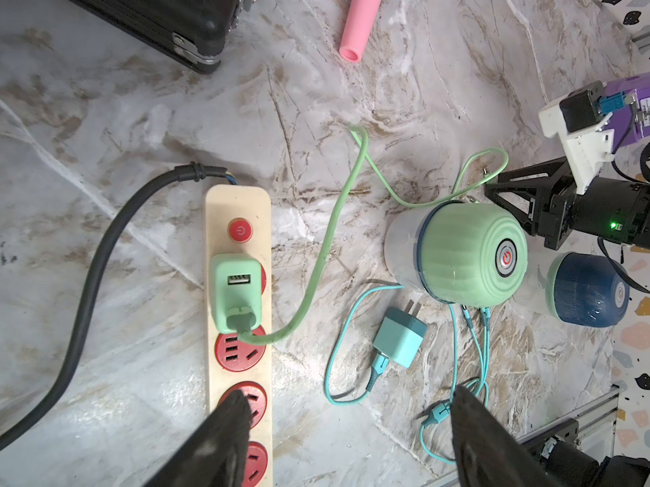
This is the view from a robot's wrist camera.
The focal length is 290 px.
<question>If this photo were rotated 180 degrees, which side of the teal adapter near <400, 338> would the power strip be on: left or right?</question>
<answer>right</answer>
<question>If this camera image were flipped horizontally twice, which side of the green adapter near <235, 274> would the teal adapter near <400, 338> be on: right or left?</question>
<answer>right</answer>
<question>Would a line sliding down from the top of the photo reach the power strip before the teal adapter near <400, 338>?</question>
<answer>yes</answer>
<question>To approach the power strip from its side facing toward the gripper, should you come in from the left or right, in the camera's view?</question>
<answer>right</answer>
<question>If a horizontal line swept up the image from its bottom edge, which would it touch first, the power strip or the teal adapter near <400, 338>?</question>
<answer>the teal adapter</answer>
